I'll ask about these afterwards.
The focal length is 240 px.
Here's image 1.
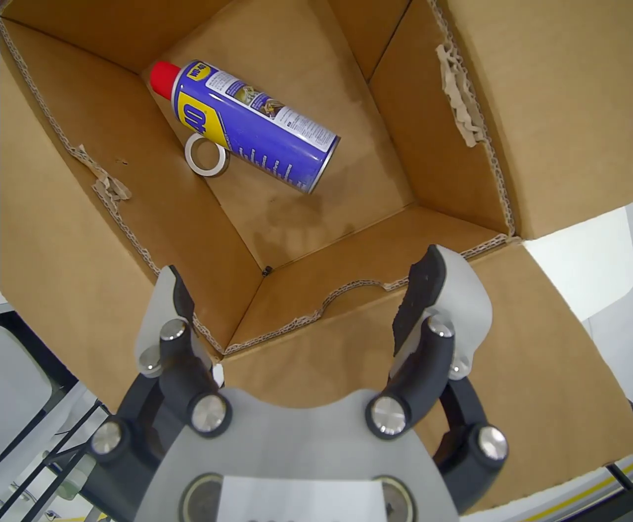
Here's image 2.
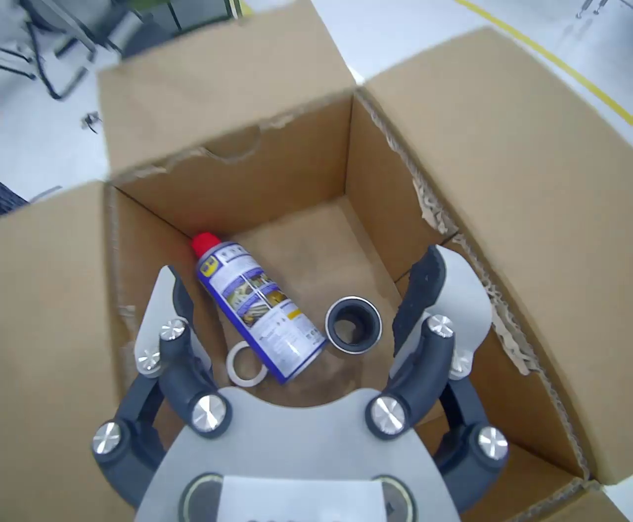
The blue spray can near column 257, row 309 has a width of 5.8 centimeters.
